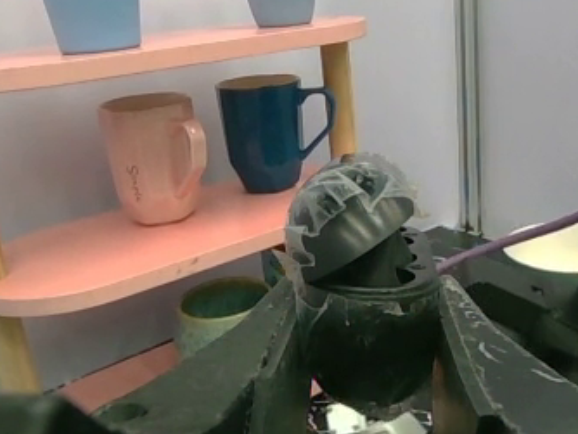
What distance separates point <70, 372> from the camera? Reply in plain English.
I'd say 78.0 centimeters.
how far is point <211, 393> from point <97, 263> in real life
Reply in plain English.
Best guess: 50.8 centimeters.
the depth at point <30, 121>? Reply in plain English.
Depth: 69.9 centimeters.
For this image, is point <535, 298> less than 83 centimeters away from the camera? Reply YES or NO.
YES.
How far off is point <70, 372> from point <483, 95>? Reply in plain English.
Best guess: 70.3 centimeters.
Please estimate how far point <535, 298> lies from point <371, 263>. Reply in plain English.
24.0 centimeters
